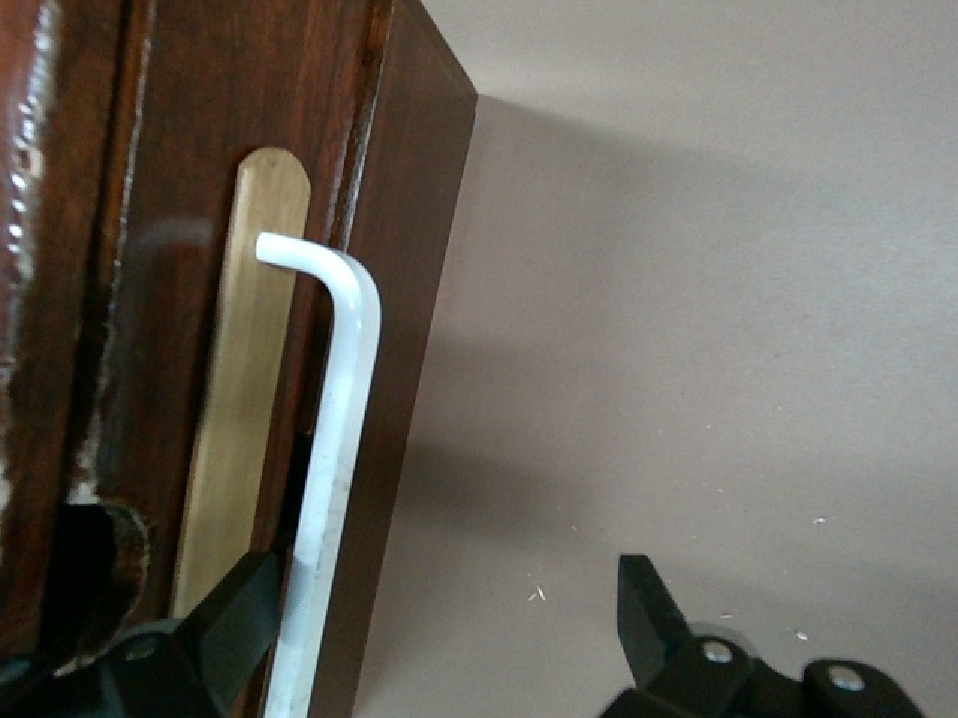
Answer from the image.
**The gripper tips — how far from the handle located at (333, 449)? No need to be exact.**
6cm

